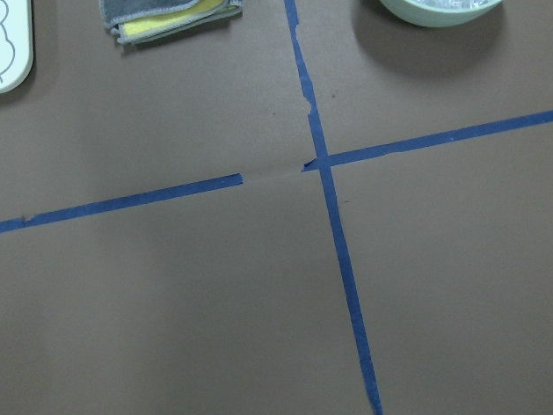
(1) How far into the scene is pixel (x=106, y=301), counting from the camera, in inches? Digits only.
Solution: 13.5
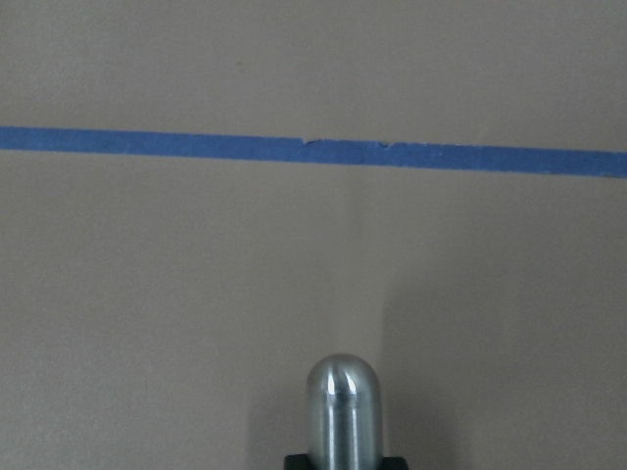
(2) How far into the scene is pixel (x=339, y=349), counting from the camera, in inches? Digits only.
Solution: 7.3
